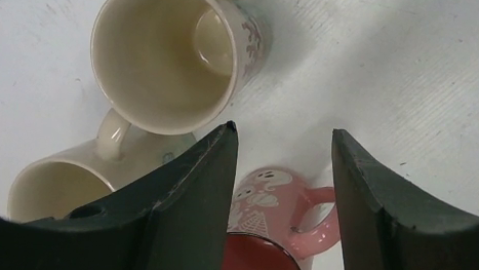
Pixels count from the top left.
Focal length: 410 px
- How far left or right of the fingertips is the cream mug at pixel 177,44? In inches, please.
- left 4 inches
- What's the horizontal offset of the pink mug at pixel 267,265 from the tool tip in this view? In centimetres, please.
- left 2 centimetres
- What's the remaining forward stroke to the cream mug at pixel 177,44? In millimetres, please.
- about 153 millimetres
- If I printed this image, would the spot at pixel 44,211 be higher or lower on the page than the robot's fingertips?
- lower
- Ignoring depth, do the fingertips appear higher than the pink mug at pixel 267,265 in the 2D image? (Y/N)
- Y
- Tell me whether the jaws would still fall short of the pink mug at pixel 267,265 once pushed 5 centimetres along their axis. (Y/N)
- N
